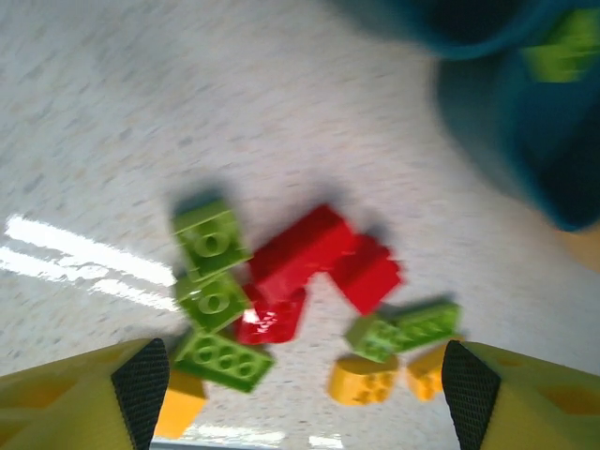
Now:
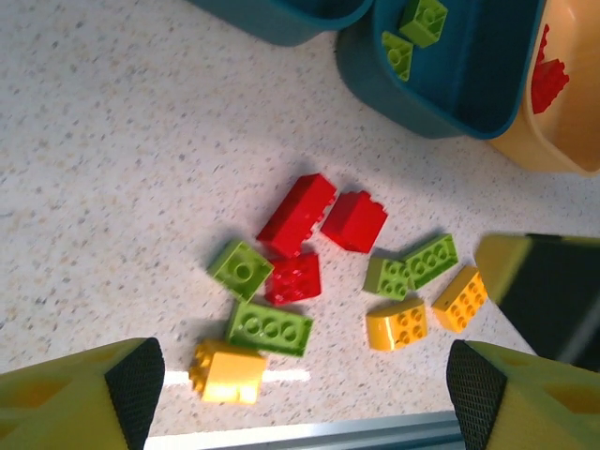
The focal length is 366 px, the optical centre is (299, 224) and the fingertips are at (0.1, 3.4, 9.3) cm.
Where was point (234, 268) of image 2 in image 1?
[205, 296]
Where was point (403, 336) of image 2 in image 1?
[364, 396]
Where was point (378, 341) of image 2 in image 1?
[336, 390]
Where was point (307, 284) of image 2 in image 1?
[284, 329]
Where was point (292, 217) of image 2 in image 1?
[294, 263]
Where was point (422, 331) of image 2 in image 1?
[386, 395]
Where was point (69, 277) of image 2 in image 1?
out of view
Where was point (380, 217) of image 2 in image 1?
[391, 280]
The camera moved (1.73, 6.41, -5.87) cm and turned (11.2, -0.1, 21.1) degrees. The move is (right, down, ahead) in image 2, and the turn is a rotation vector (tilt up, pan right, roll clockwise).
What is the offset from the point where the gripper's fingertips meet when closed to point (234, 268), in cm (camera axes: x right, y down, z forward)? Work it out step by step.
Match in image 1: (205, 296)
Lens distortion: small
With the camera's turn undone = (205, 296) rotated by (-11.2, 0.1, -21.1) degrees = (247, 405)
Disparity in y = 405 - 268 = 137 px
Pixels from centre = 405 - 224 = 181 px
Depth = (focal length * move down - pixels from centre * move ahead) / disparity = (366 * 6.41 - 181 * (-5.87)) / 137 = (2346.06 - (-1062.47)) / 137 = 3408.53 / 137 = 24.9 cm
Right of the camera = (x - centre x) * depth / focal length = (234 - 299) * 24.9 / 366 = -4.4 cm
Down from the camera = (y - centre y) * depth / focal length = (268 - 224) * 24.9 / 366 = 3.0 cm
From the fingertips = (right, down, depth) - fingertips = (-4.4, 3.0, 24.9) - (0.1, 3.4, 9.3) = (-4.5, -0.4, 15.6) cm
Between the fingers? no
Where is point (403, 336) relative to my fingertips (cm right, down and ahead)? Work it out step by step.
Match in image 1: (364, 396)
Lens distortion: small
With the camera's turn undone = (364, 396) rotated by (-11.2, 0.1, -21.1) degrees = (450, 451)
Disparity in y = 451 - 336 = 115 px
Pixels from centre = 451 - 224 = 227 px
Depth = (focal length * move down - pixels from centre * move ahead) / disparity = (366 * 6.41 - 227 * (-5.87)) / 115 = (2346.06 - (-1332.49)) / 115 = 3678.55 / 115 = 32.0 cm
Right of the camera = (x - centre x) * depth / focal length = (403 - 299) * 32.0 / 366 = 9.1 cm
Down from the camera = (y - centre y) * depth / focal length = (336 - 224) * 32.0 / 366 = 9.8 cm
From the fingertips = (right, down, depth) - fingertips = (9.1, 9.8, 32.0) - (0.1, 3.4, 9.3) = (9.0, 6.4, 22.7) cm
Between the fingers? no
